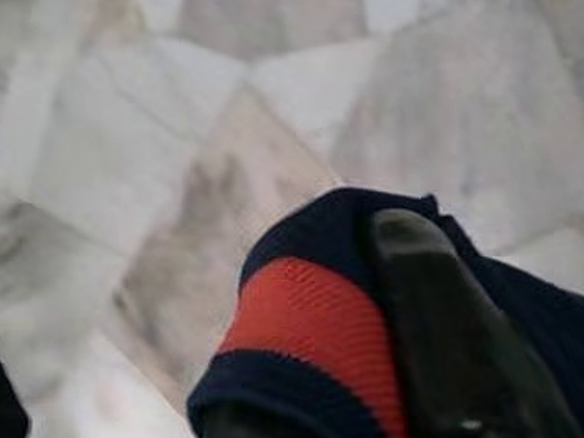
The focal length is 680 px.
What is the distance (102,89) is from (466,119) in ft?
1.83

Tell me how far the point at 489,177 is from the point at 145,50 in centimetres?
56.3

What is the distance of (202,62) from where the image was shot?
3.241ft

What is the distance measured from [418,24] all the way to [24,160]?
625mm

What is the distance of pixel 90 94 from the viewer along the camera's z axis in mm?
1054

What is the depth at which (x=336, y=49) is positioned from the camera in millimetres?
905

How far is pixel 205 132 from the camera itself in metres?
0.94

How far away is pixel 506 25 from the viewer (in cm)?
82.3

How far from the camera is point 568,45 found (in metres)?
0.78

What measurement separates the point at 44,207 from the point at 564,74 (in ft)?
2.39

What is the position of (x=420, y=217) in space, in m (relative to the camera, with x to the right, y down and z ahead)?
(0.017, 0.000, 0.087)

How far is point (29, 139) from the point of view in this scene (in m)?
1.07

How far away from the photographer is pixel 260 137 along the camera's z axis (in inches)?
35.45

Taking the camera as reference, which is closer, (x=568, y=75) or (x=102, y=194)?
(x=568, y=75)

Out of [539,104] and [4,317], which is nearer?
[539,104]

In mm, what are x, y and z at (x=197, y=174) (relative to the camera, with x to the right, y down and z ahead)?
(-127, -58, 920)

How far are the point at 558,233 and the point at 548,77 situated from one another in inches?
7.44

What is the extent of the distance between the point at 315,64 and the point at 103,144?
0.34 m

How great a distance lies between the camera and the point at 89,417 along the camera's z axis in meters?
0.85

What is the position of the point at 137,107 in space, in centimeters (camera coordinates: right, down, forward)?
(-22.6, -16.1, 100.6)
